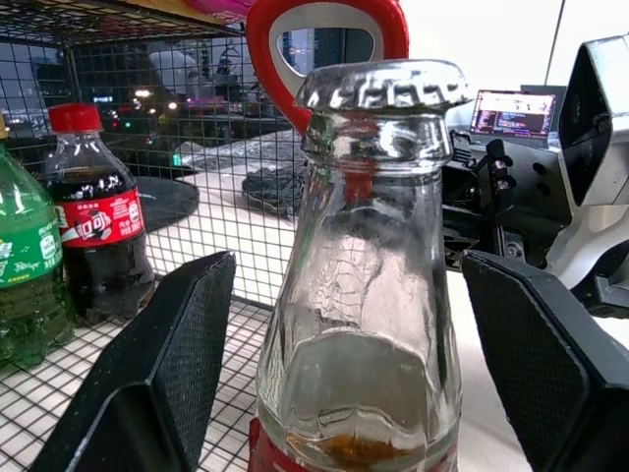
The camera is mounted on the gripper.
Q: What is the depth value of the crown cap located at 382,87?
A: ~7.1 cm
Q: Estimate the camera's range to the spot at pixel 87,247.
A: ~26.1 cm
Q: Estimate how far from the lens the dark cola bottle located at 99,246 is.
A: ~26.5 cm
